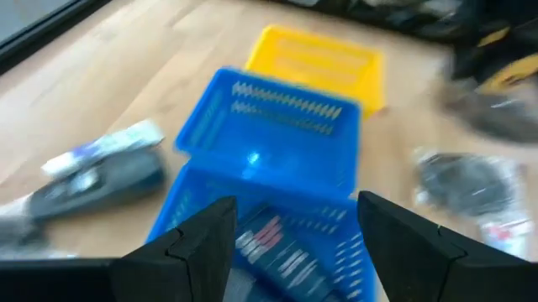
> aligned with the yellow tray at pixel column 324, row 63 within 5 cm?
No.
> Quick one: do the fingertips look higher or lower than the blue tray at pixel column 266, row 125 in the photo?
Lower.
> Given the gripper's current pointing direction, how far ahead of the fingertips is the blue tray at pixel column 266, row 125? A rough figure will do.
~22 cm.
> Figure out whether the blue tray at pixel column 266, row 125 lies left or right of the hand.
Left.
